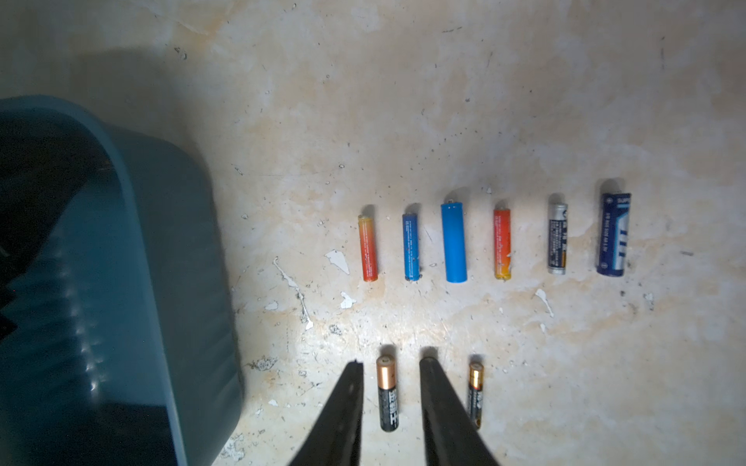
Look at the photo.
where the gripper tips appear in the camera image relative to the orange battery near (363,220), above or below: Below.
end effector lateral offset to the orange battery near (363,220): Left 1.2 cm.
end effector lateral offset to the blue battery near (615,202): Right 13.9 cm.
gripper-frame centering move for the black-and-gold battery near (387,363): Right 0.4 cm; down 7.4 cm.
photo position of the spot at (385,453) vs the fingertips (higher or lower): Lower.
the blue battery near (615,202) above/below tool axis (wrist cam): Up 3.1 cm.
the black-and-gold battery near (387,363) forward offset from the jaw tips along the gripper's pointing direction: 6.3 cm.
